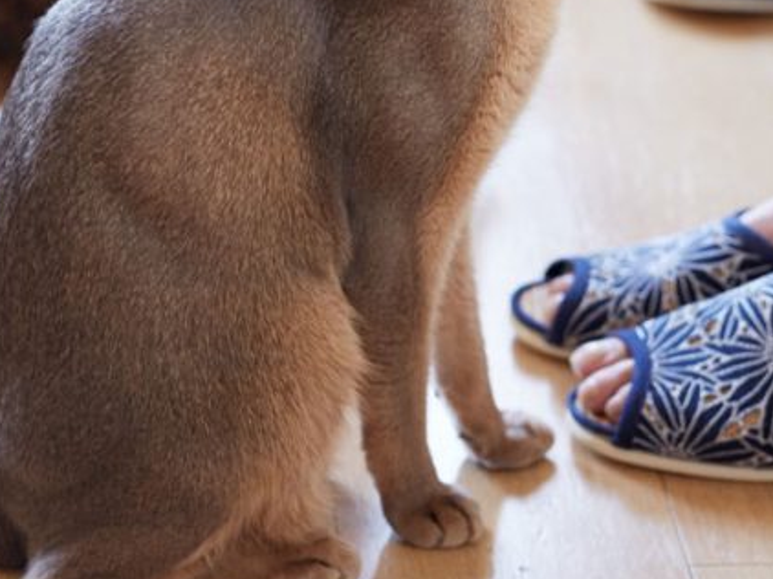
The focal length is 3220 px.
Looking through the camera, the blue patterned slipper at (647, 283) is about 2.05 metres away.
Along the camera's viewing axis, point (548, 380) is 2.03 metres out.
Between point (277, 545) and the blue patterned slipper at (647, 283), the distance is 0.32 metres.
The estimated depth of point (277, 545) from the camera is 1.87 metres.
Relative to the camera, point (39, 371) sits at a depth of 1.81 metres.
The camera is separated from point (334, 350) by 1.82 metres.
